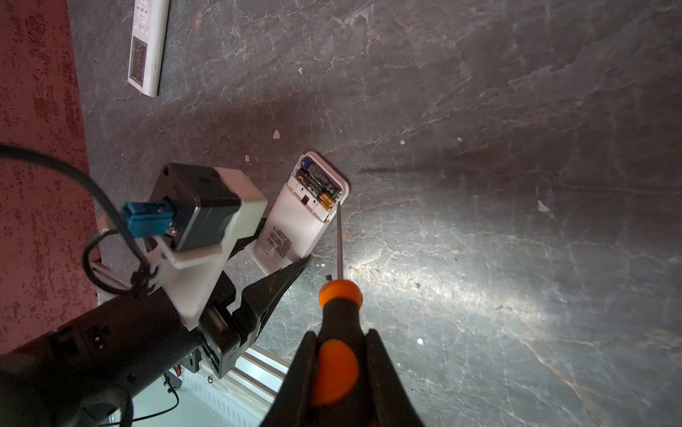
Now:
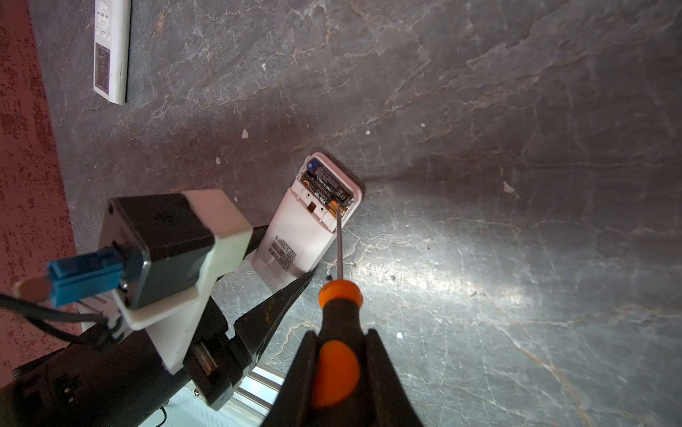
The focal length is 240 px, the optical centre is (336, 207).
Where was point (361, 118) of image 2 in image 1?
[396, 128]
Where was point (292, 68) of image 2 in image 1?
[329, 74]
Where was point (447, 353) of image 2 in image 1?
[467, 362]
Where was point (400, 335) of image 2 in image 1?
[420, 341]
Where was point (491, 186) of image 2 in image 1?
[524, 204]
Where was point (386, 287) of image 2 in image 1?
[410, 294]
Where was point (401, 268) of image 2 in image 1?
[427, 276]
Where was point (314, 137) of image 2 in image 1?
[347, 142]
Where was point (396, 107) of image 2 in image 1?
[433, 120]
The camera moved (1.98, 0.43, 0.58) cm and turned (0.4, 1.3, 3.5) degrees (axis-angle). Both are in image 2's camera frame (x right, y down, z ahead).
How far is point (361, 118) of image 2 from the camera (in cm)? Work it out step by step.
Match in image 1: (396, 128)
Lens distortion: small
With the camera's turn undone = (396, 128) rotated by (-0.4, -1.3, -3.5) degrees = (385, 127)
Parallax in x = 385 - 361 = 24 px
Pixels from centre = 385 - 336 = 49 px
Depth = (focal length * move right - pixels from centre * move ahead) / parallax = (240 * 1.98 - 49 * 0.58) / 24 = (475.2 - 28.42) / 24 = 446.78 / 24 = 18.6 cm
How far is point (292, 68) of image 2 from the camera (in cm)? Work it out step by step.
Match in image 1: (329, 74)
Lens distortion: small, but non-square pixels can throw off triangulation
Depth by eye ≈ 19.8 cm
